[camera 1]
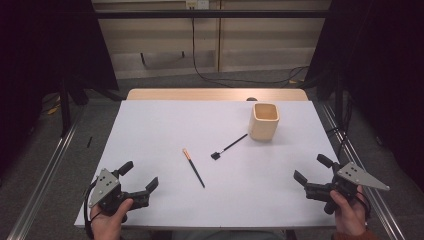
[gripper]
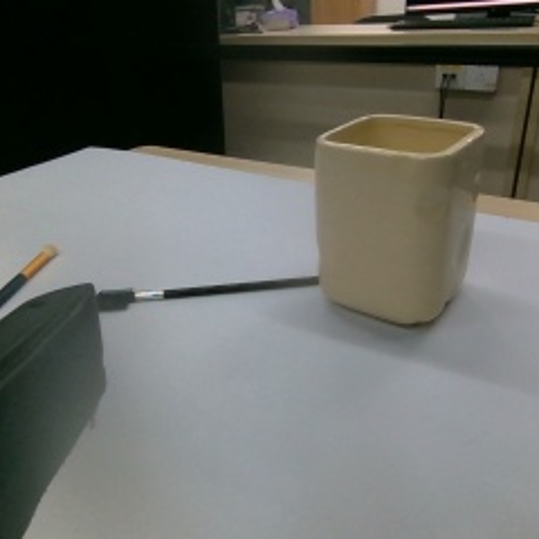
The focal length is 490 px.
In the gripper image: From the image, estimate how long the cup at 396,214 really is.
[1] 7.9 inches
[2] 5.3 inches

2

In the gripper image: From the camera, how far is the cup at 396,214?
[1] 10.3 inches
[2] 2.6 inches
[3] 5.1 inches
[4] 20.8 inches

1

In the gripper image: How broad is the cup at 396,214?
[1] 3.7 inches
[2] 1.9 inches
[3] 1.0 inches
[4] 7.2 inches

1

